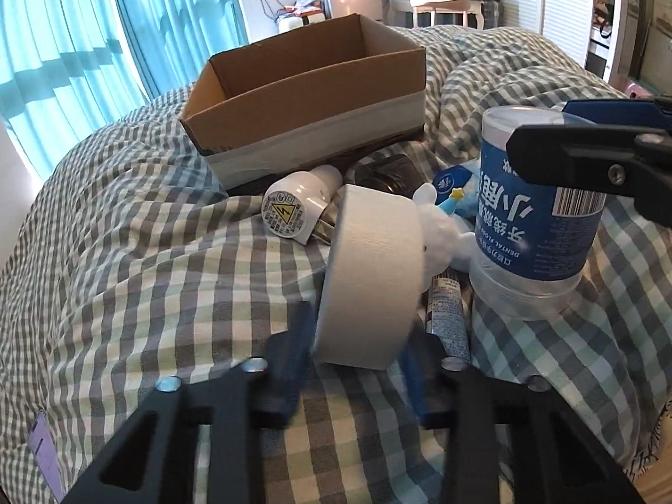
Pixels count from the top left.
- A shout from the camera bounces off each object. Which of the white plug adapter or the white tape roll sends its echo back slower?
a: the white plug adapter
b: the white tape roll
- a: the white plug adapter
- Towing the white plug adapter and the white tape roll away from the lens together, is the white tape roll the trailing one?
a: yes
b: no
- a: yes
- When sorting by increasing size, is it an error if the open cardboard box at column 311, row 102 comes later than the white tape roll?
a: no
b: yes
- a: no
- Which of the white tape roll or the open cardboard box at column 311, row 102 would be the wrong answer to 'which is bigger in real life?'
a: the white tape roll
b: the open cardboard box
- a: the white tape roll
